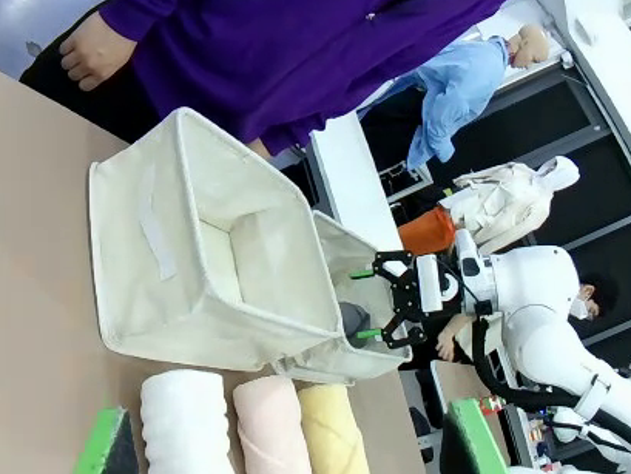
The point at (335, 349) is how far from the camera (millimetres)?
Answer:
around 739 millimeters
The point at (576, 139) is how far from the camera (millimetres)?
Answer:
around 4415 millimeters
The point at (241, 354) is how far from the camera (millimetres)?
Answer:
around 635 millimeters
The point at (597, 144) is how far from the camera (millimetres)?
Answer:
around 4328 millimeters
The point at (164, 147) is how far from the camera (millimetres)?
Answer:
around 533 millimeters
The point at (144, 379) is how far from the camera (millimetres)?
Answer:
around 527 millimeters
